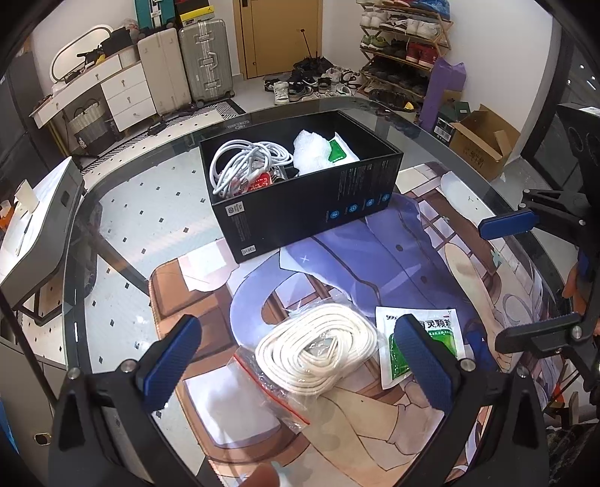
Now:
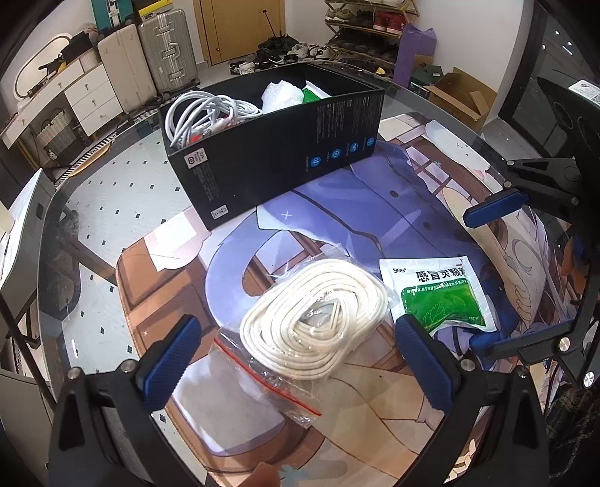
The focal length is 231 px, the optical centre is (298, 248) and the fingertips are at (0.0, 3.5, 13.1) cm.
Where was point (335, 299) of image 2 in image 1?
[334, 336]
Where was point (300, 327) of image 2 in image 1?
[303, 354]
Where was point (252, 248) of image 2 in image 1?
[272, 284]
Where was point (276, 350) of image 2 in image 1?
[282, 369]
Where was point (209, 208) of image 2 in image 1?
[240, 246]
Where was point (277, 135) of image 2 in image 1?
[304, 194]
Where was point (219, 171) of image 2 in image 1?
[252, 220]
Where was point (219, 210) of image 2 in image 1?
[248, 248]
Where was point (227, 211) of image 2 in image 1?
[255, 250]
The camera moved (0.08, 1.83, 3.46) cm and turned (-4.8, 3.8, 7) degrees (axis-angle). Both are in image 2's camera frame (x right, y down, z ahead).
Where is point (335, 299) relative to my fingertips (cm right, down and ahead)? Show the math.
In image 1: (334, 336)
Lens distortion: too large to triangulate
Depth by eye ≈ 13.2 cm
Right of the camera = (x - centre x) × depth / focal length = (335 - 298) × 13.2 / 231 = 2.1 cm
Down from the camera = (y - centre y) × depth / focal length = (299 - 248) × 13.2 / 231 = 2.9 cm
Offset = (right, down, depth) - fingertips = (2.1, 2.9, 13.2) - (0.0, 3.5, 13.1) = (2.1, -0.6, 0.1) cm
Is that point where the fingertips would close? maybe
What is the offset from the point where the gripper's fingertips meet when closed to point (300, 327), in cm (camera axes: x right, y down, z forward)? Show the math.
In image 1: (303, 354)
Lens distortion: small
Corrected for the turn = (303, 354) rotated by (4.8, -3.8, -7) degrees = (299, 331)
Shift in y = 331 - 327 = 4 px, too small to triangulate
Depth by eye ≈ 12.1 cm
Right of the camera ≈ 0.1 cm
Down from the camera ≈ 4.3 cm
Offset = (right, down, depth) - fingertips = (0.1, 4.3, 12.1) - (0.0, 3.5, 13.1) = (0.1, 0.8, -1.0) cm
Is that point where the fingertips would close? yes
